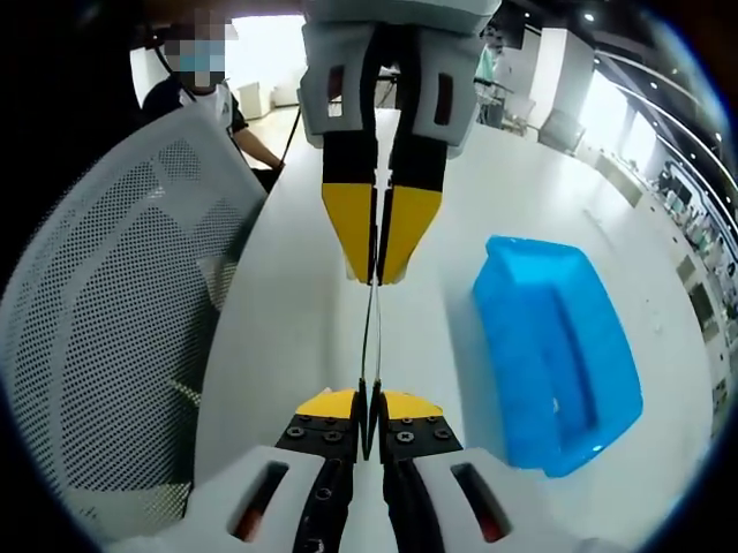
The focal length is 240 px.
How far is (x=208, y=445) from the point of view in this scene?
0.345ft

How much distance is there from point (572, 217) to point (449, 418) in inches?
15.88

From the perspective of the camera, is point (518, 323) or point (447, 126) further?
point (518, 323)

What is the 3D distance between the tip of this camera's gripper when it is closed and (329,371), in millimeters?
40

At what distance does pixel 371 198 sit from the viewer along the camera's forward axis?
9.4 cm

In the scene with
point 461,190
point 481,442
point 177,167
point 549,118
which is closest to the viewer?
point 481,442

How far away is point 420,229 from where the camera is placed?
0.099m

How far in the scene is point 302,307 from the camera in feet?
0.586

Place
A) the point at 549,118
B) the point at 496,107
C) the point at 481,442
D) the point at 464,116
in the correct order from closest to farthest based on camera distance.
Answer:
the point at 464,116 < the point at 481,442 < the point at 549,118 < the point at 496,107

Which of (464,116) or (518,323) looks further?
(518,323)

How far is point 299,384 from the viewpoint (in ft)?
0.468

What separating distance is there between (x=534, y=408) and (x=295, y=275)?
19.8 cm

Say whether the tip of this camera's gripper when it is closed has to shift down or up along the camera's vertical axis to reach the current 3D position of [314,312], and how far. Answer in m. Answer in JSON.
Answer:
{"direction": "up", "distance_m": 0.039}

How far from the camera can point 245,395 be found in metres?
0.132

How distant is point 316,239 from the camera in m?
0.226

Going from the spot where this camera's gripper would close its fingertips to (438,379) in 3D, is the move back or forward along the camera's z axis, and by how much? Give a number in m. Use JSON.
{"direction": "forward", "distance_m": 0.025}

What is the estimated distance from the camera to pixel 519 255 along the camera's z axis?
168 mm

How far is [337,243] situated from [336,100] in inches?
5.86

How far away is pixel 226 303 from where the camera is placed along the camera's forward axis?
17.4cm

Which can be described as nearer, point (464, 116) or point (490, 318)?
point (464, 116)

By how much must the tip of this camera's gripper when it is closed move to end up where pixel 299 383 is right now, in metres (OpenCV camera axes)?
(-0.051, 0.004, 0.018)

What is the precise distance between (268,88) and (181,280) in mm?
4385

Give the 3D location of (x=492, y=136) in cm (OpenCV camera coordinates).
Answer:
(34.4, -41.3, 54.1)

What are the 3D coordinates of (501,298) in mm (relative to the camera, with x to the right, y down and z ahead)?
(89, 12, 151)

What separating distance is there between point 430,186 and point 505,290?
0.315 feet

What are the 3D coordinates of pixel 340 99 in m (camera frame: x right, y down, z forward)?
(-0.013, -0.077, 0.081)

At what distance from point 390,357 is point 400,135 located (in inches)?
5.22
